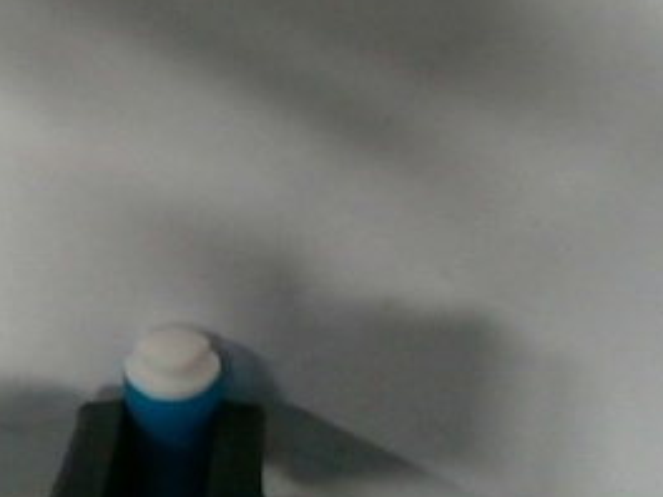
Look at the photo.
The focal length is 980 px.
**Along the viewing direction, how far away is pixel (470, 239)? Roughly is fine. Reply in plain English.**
The camera depth at pixel (470, 239) is 16 cm.

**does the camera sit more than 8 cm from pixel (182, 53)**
yes

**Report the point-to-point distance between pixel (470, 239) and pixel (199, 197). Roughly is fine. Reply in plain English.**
The segment joining pixel (470, 239) and pixel (199, 197) has a length of 4 cm.

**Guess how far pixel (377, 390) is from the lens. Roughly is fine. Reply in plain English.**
The estimated depth of pixel (377, 390) from the camera is 17 cm.

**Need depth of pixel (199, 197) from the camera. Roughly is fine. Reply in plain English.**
The estimated depth of pixel (199, 197) from the camera is 15 cm.

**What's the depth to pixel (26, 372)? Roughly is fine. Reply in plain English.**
From where the picture was taken, pixel (26, 372) is about 17 cm away.

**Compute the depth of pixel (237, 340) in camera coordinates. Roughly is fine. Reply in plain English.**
From the lens, pixel (237, 340) is about 16 cm away.

